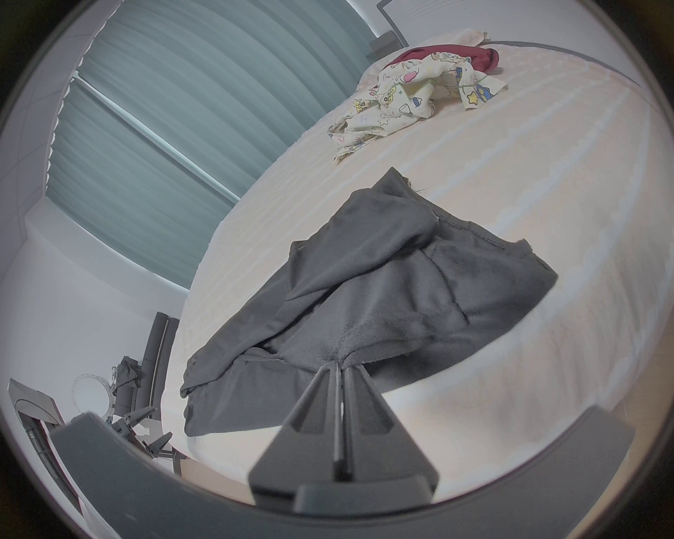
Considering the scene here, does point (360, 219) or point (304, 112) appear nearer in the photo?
point (360, 219)

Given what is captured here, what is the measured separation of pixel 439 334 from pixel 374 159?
0.296m

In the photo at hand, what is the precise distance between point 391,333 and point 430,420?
2.73 inches

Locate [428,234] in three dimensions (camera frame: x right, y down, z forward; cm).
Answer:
(6.8, -2.6, 12.3)

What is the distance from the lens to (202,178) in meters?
1.250

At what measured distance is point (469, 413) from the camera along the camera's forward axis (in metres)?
0.079

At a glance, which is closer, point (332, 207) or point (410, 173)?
point (410, 173)

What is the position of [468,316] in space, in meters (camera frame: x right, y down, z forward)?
(0.087, 0.031, 0.101)

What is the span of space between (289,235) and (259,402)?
280mm

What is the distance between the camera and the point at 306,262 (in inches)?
9.06

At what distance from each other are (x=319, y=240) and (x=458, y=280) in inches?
6.59

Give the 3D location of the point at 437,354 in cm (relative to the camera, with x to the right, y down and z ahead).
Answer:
(6.6, 5.5, 10.2)

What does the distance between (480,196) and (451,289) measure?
0.106 meters

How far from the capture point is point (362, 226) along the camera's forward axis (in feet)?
0.595

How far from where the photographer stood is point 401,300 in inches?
4.76

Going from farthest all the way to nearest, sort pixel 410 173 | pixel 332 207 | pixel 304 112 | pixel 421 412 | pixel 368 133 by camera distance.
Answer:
pixel 304 112 > pixel 368 133 > pixel 332 207 > pixel 410 173 > pixel 421 412

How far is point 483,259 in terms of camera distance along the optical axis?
0.350 feet

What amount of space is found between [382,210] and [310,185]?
300 mm

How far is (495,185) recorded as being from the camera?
133mm

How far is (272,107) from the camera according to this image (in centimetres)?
103.9

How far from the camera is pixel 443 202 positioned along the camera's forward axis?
0.166 metres

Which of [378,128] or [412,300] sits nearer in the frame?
[412,300]

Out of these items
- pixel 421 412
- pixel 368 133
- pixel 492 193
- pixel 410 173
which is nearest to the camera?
pixel 421 412
